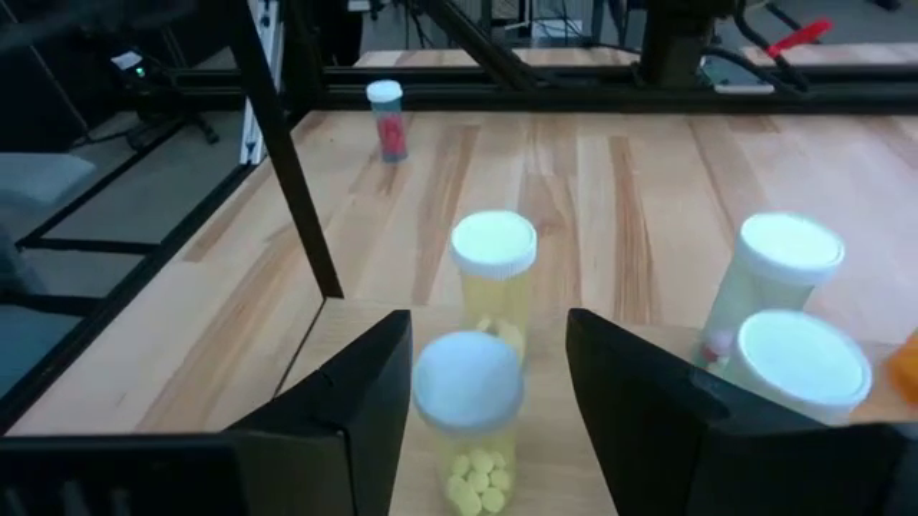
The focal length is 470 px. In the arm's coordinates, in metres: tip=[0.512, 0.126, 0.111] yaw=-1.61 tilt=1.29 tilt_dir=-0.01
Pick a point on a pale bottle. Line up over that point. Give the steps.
Pale bottle: pixel (469, 419)
Going straight down, the gripper lands at: (499, 351)
Error right in the image ≈ -0.008 m
Error up in the image ≈ -0.018 m
Image right, in the arm's axes = (cos(yaw), sin(yaw)) = (cos(-1.61), sin(-1.61)) = (-0.039, -0.999)
Image up, in the arm's axes = (-sin(yaw), cos(yaw)) = (0.999, -0.039)
Move = error right × image right + error up × image up = -0.008 × (-0.039, -0.999) + (-0.018) × (0.999, -0.039) = (-0.018, 0.009) m
Target = tip + move = (0.512, 0.126) + (-0.018, 0.009) = (0.494, 0.135) m
Length of the move = √((-0.018)² + 0.009²) = 0.02012 m
Lined up to begin with (within 0.02 m)? 0.02012 ≥ 0.02, so no
